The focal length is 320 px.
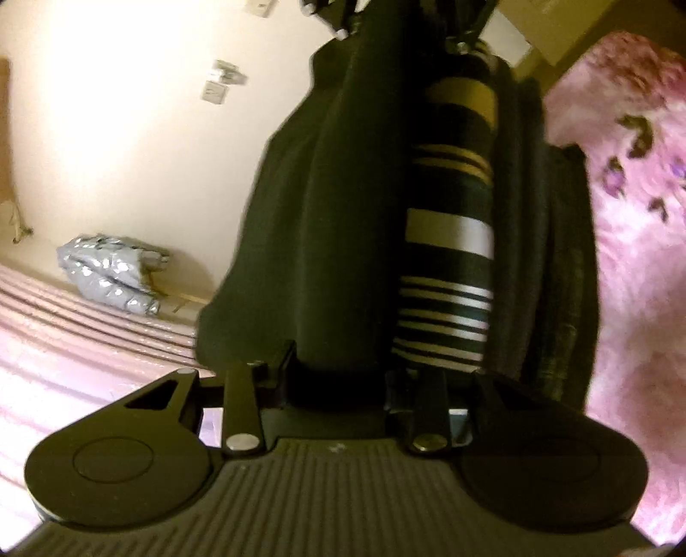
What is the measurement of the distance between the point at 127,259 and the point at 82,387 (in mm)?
693

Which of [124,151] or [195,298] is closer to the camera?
[124,151]

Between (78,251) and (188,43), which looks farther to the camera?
(78,251)

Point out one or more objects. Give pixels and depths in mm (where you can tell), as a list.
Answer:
- pink flowered fleece blanket [634,239]
- crumpled silver bag [112,274]: 1289 mm
- folded black garment [325,223]

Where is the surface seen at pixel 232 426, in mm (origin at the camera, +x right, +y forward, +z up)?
(-27, 68, -35)

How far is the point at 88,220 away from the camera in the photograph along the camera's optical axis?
4.487ft

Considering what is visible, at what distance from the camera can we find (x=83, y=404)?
1091 millimetres

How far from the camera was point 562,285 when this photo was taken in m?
0.243

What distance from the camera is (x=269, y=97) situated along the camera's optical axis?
1103 mm

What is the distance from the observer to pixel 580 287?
24.5 centimetres

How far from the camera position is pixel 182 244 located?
1.612 meters

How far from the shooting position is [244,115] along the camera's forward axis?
114.3 centimetres

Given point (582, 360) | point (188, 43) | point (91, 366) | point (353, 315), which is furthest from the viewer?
point (91, 366)

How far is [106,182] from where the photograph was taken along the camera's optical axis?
1.237m

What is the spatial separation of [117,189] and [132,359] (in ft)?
2.820

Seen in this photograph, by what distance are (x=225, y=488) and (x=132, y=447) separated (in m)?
0.024

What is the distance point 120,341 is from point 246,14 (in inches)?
62.10

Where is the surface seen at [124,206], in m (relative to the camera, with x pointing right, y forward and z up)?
(-1.135, 1.360, 0.377)
